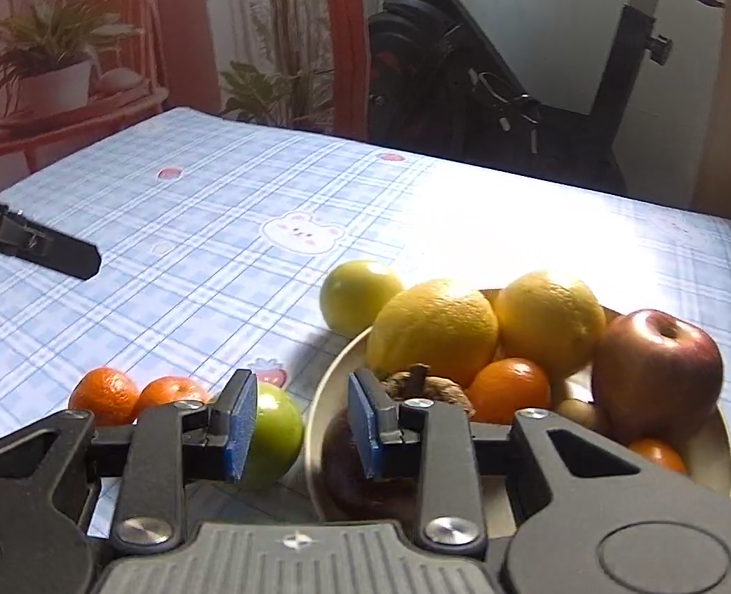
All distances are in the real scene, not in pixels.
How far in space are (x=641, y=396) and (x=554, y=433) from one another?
0.142 m

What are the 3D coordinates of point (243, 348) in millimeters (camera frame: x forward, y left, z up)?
(288, 68, -29)

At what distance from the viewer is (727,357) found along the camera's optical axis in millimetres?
272

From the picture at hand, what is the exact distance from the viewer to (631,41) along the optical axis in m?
0.759

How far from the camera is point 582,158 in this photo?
0.939 metres

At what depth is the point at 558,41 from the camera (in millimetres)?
1151

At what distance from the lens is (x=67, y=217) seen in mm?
410

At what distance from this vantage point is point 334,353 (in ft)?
0.940

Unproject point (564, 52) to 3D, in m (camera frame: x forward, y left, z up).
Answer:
(1.152, -0.517, 0.593)

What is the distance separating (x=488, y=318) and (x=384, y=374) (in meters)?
0.054

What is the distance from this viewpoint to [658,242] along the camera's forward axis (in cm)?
37.8

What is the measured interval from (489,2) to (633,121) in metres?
0.507

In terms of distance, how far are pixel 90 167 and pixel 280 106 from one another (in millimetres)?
662

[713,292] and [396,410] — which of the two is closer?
[396,410]

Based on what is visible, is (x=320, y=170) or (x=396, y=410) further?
(x=320, y=170)

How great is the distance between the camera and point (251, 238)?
38.3cm

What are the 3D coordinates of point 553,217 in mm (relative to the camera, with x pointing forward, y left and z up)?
(411, -156, 63)

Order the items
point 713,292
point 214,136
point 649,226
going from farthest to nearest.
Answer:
point 214,136 → point 649,226 → point 713,292

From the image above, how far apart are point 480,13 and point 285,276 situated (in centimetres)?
125.4

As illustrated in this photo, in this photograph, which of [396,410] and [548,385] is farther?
[548,385]

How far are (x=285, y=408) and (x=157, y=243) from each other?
229mm

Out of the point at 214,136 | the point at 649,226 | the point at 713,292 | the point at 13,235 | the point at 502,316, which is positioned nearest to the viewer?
the point at 13,235

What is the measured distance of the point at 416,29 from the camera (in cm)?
111.3
